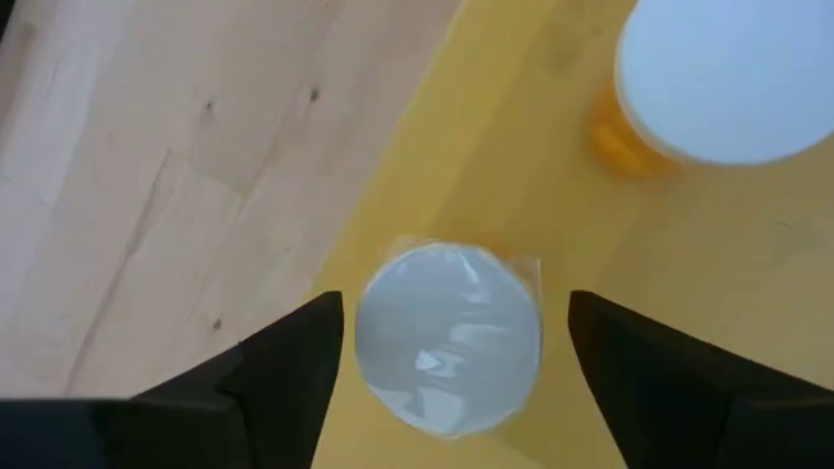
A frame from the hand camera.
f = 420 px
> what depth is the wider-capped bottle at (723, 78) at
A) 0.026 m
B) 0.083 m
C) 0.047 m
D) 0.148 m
B) 0.083 m
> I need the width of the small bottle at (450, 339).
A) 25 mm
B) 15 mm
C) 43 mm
C) 43 mm
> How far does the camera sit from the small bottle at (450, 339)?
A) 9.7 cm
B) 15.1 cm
A) 9.7 cm
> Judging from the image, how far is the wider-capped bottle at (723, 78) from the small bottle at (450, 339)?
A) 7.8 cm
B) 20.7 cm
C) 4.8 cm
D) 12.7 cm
A) 7.8 cm
